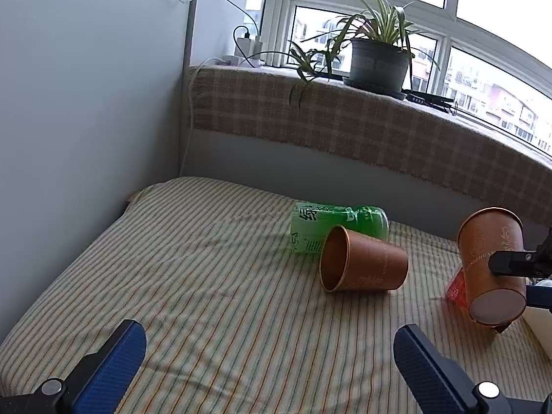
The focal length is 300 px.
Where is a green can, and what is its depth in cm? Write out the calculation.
Pixel: (318, 227)
Edge pixels: (289, 227), (389, 232)
Span in the image = sqrt((389 - 289)**2 + (232 - 227)**2) = 100 px
True span ~ 12.1 cm
Distance from the camera = focal length * true span / span in the image = 300 * 12.1 / 100 = 36.3 cm
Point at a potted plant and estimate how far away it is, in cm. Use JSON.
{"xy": [378, 60], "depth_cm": 50.9}
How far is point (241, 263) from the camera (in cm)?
33.9
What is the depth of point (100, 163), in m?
0.39
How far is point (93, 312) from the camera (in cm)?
24.4
